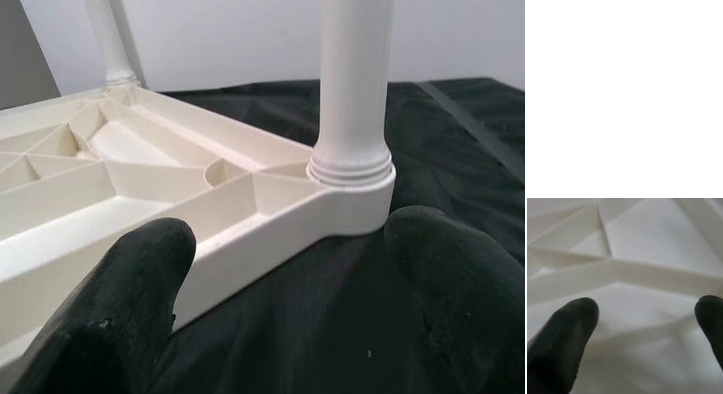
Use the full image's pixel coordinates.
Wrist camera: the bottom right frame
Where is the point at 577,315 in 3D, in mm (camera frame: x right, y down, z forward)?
(-20, 8, 74)

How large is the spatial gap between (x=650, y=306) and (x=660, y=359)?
0.043 m

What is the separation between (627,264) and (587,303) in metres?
0.070

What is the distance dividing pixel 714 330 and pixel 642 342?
2.05 inches

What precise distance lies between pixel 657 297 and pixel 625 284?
30 mm

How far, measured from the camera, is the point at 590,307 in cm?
8.7

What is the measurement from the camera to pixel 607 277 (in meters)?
0.148

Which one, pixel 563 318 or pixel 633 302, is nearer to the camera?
pixel 563 318

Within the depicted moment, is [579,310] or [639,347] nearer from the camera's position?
[579,310]

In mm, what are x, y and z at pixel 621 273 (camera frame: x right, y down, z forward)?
(-3, -19, 148)

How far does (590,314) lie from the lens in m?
0.085

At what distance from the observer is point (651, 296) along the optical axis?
147 mm

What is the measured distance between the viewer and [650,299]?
146mm

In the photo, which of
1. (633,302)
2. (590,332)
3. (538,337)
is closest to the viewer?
(538,337)

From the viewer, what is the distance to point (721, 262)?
0.153 m

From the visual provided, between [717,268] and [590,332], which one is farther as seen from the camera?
[717,268]

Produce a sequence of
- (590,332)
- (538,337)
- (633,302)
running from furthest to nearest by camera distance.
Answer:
(633,302) > (590,332) > (538,337)

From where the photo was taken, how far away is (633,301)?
0.147m

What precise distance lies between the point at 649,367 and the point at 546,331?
0.078m

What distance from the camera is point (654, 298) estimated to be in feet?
0.474

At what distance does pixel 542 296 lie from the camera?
14.9 cm

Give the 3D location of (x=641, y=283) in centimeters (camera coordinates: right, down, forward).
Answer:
(1.4, -1.1, 15.0)

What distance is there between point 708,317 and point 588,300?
62 mm
